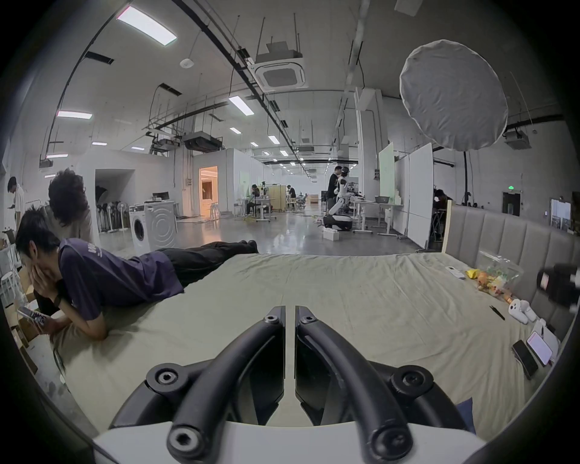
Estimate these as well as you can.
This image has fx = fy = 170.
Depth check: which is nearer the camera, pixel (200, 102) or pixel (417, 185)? pixel (417, 185)
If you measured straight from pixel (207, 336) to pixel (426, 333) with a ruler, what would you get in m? 0.62
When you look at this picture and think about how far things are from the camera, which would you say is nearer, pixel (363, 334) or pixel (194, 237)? pixel (363, 334)
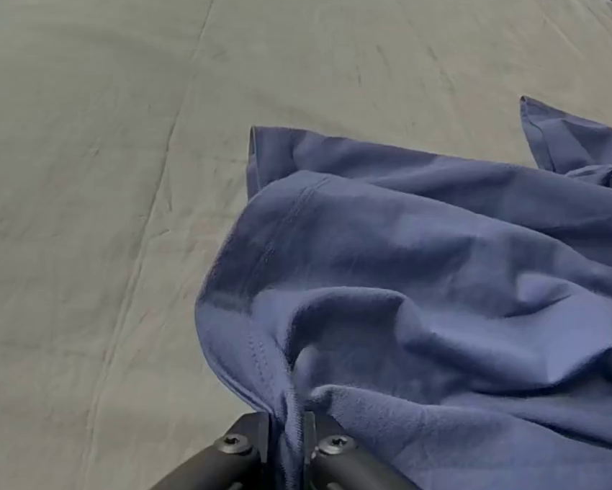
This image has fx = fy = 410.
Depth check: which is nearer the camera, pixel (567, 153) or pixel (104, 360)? pixel (104, 360)
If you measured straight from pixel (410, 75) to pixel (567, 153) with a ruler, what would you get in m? 0.14
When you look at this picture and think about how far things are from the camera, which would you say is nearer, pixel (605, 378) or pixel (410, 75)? pixel (605, 378)
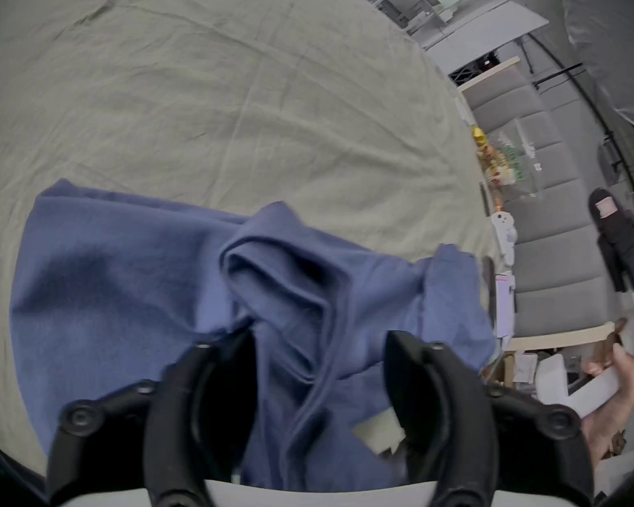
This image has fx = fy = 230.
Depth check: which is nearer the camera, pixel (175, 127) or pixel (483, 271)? pixel (175, 127)
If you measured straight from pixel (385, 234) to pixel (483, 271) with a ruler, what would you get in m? 0.34
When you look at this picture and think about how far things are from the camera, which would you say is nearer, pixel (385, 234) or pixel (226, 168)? pixel (226, 168)
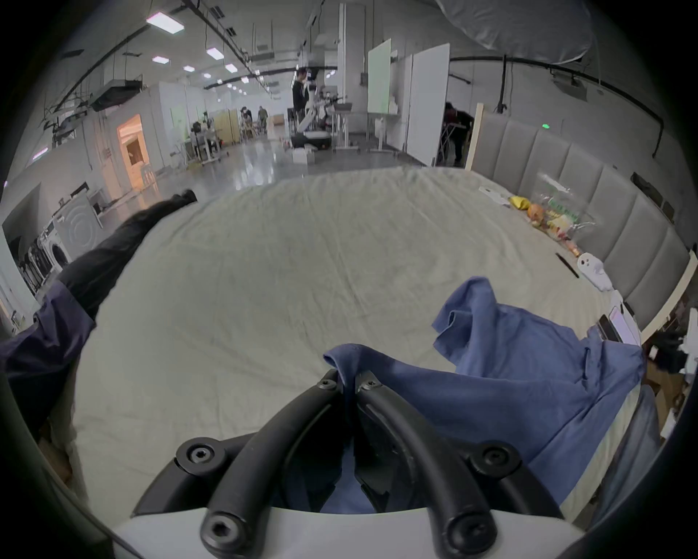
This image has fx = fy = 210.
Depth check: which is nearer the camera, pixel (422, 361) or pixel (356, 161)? pixel (422, 361)
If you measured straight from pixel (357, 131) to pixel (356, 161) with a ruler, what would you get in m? 2.66
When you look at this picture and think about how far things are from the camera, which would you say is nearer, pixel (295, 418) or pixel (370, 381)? pixel (295, 418)
